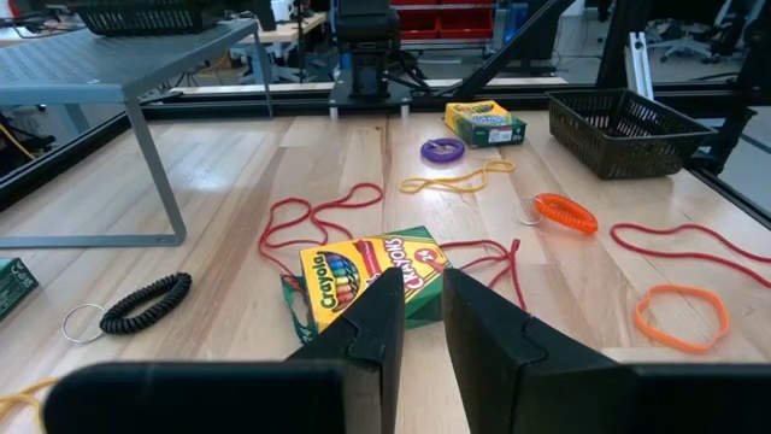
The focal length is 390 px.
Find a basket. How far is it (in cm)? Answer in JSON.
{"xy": [611, 115], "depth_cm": 52.6}
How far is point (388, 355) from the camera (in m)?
0.07
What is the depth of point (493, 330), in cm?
6.9
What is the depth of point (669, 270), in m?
0.29
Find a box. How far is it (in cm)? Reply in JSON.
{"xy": [483, 124], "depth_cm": 47.6}
